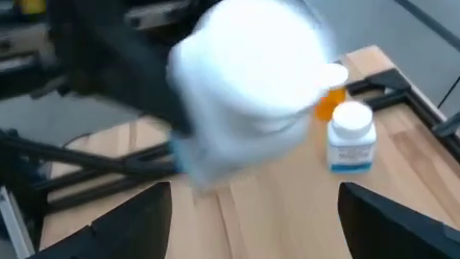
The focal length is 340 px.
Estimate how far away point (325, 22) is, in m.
2.342
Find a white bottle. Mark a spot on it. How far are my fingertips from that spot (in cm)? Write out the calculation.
Where the fingertips would meet: pixel (259, 195), depth ≈ 10.9 cm
White bottle: pixel (350, 127), depth ≈ 34.4 cm
Ahead = object depth − fingertip depth = 34.4 − 10.9 = 23.5 cm
Right of the fingertips ≈ 11.6 cm
Down from the fingertips ≈ -2.8 cm
Straight-line distance = √(ahead² + right² + down²) = √(23.5² + 11.6² + (-2.8)²) = 26.4 cm
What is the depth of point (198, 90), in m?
0.108
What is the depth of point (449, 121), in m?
0.552
